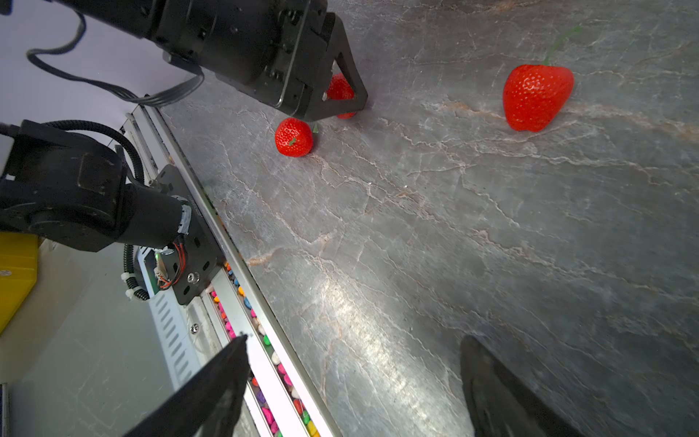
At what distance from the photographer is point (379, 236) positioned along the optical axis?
213mm

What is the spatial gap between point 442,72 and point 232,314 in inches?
12.19

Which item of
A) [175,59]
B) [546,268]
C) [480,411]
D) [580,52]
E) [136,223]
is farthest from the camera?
[136,223]

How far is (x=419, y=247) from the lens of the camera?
19.7cm

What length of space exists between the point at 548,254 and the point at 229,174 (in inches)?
13.26

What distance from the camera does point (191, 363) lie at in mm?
258

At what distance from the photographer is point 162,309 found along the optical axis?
29.7 centimetres

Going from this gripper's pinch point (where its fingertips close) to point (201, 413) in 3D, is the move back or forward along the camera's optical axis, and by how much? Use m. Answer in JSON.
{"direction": "back", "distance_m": 0.026}

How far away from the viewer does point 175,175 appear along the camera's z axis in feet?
1.154

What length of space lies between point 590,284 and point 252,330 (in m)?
0.269

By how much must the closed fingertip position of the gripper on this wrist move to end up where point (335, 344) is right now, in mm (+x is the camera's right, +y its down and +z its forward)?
(-12, 53, 109)

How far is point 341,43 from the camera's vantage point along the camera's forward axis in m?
0.189

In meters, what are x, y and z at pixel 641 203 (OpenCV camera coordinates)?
(0.179, -0.004, 0.151)

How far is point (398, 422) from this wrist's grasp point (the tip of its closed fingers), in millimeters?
121

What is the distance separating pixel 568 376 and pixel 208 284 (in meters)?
0.324

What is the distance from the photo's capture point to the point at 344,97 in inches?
8.93

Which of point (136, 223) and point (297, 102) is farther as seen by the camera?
point (136, 223)

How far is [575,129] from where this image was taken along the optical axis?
0.176 m

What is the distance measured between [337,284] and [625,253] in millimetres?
194

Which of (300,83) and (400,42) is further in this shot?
(400,42)

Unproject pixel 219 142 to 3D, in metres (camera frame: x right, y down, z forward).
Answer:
(-0.187, -0.092, 0.346)

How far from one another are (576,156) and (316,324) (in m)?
0.233

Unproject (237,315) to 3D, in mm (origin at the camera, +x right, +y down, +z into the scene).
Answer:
(-119, 101, 253)

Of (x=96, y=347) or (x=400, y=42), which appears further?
(x=96, y=347)

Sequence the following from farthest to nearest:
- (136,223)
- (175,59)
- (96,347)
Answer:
1. (96,347)
2. (136,223)
3. (175,59)

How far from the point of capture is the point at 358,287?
208 mm

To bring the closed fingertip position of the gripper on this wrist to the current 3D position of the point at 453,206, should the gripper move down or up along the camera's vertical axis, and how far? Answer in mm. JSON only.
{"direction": "up", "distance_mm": 54}
